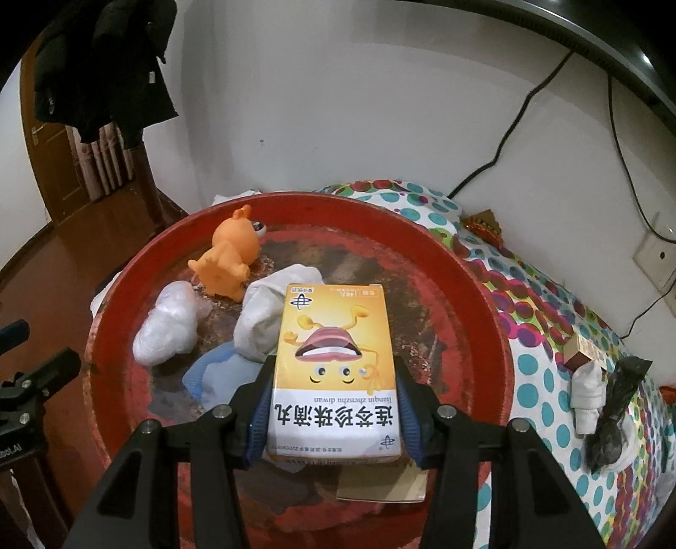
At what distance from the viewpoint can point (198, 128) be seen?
2.173ft

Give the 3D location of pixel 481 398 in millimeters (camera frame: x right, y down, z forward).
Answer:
(110, 79, 157)

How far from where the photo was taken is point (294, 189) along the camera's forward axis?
552 mm

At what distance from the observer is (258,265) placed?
9.61 inches

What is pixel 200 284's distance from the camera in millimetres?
222

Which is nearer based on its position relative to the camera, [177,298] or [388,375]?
[388,375]

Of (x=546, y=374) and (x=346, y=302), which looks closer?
(x=346, y=302)

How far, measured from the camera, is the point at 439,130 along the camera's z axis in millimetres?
289

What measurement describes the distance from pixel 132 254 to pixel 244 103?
3.493 feet

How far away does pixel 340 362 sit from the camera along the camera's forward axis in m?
0.10

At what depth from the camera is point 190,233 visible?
0.757 ft

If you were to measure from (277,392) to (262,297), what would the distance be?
0.07m

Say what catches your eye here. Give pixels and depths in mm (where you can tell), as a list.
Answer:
- small brown packet [579, 350]
- rolled white sock [270, 312]: 147 mm
- black plastic wad [612, 409]
- small brown cardboard box [380, 485]: 96 mm
- white bottle [587, 392]
- yellow medicine box [335, 359]: 106 mm

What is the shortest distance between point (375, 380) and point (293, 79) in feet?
1.74

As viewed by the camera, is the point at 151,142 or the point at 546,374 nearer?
the point at 546,374

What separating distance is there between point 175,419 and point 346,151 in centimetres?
45.2

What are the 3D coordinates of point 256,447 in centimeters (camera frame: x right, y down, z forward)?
(-2.5, 5.1, 7.1)

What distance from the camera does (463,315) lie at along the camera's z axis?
0.699ft
